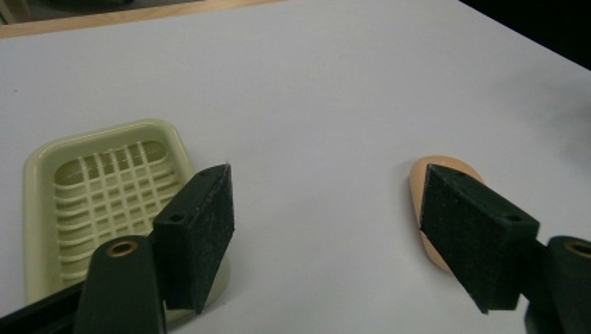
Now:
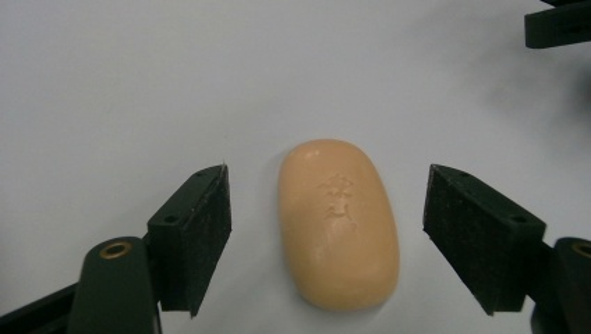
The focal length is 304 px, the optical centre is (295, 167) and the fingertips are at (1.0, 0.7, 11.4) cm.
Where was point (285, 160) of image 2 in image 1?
[412, 167]
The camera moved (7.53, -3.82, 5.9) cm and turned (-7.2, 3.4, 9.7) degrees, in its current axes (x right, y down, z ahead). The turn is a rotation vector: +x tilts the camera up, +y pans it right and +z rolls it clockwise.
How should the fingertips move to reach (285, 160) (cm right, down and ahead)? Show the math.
In image 1: (412, 167)
Lens distortion: small
Without the rotation = (412, 167) rotated by (7.2, -3.4, -9.7) degrees = (388, 111)
Disparity in x = 388 − 285 = 103 px
Pixels from centre = 388 − 295 = 93 px
Depth = (focal length × move right − pixels from centre × move ahead) / disparity = (304 × 7.53 − 93 × 5.9) / 103 = (2289.12 − 548.7) / 103 = 1740.42 / 103 = 16.9 cm
Right of the camera = (x − centre x) × depth / focal length = (285 − 295) × 16.9 / 304 = -0.6 cm
Down from the camera = (y − centre y) × depth / focal length = (160 − 167) × 16.9 / 304 = -0.4 cm
From the fingertips = (right, down, depth) − fingertips = (-0.6, -0.4, 16.9) − (1.0, 0.7, 11.4) = (-1.6, -1.1, 5.5) cm
Between the fingers? no
